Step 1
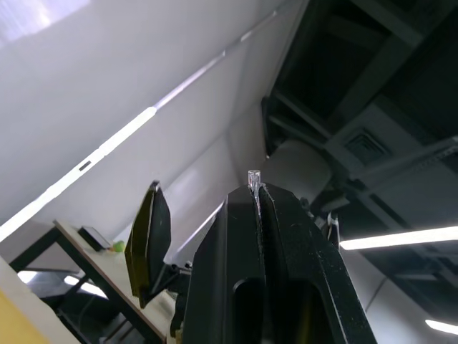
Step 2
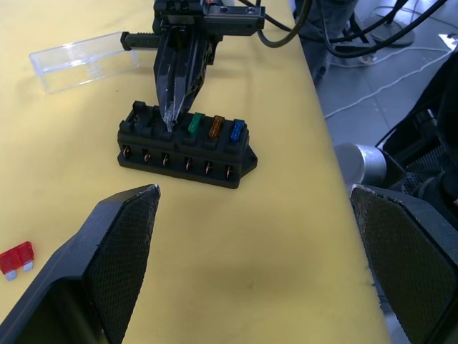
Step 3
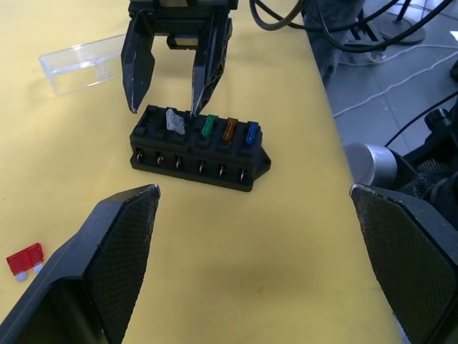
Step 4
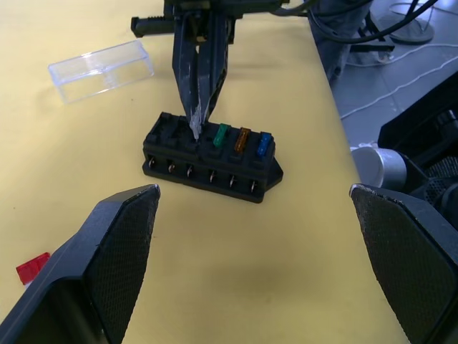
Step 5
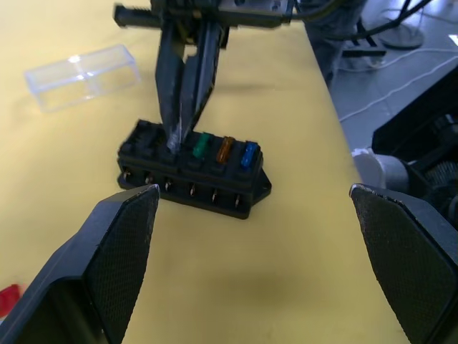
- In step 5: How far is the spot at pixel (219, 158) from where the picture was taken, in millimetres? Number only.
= 168
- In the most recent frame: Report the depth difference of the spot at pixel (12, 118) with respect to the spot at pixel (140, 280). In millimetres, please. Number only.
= 155
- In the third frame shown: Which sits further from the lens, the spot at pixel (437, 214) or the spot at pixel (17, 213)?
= spot at pixel (17, 213)
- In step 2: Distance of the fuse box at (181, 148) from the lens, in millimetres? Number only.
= 189
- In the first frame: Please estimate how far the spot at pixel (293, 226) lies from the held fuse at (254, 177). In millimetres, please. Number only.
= 36
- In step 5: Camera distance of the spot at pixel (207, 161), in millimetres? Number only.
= 171
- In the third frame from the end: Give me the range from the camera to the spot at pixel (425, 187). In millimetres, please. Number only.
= 336
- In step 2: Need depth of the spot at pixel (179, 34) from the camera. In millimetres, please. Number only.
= 199
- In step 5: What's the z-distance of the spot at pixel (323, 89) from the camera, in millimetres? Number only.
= 271
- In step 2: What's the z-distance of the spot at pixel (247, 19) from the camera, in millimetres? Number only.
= 195
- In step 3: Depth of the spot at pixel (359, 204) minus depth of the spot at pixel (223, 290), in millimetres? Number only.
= -63
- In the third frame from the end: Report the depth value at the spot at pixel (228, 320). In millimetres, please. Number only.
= 151
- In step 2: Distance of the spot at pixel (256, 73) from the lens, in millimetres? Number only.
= 291
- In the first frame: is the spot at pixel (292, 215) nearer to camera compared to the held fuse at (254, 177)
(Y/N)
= Y
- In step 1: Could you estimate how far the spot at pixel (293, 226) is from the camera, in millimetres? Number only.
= 70
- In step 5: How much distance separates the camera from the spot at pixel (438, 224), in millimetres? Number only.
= 66
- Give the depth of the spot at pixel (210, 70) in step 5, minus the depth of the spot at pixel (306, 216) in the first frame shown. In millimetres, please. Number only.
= 91
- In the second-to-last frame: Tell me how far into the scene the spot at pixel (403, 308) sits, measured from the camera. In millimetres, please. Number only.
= 72
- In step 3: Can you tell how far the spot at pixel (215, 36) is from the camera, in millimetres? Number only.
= 185
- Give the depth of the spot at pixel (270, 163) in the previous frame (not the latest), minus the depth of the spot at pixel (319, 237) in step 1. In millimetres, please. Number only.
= 124
